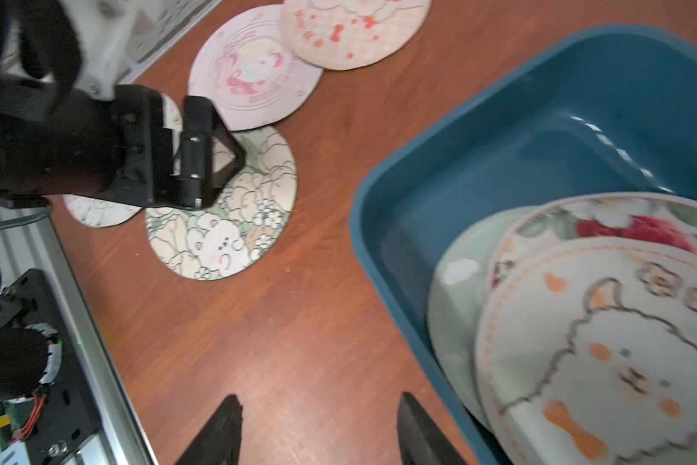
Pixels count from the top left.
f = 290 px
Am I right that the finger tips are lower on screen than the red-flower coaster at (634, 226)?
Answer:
Yes
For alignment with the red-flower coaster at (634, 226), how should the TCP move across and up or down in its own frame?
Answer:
Right 0.213m, up 0.013m
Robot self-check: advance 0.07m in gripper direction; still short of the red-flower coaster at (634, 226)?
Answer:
Yes
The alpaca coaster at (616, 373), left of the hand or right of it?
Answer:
Right
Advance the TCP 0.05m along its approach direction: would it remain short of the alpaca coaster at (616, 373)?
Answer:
Yes
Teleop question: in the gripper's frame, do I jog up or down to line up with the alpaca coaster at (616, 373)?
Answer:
Down
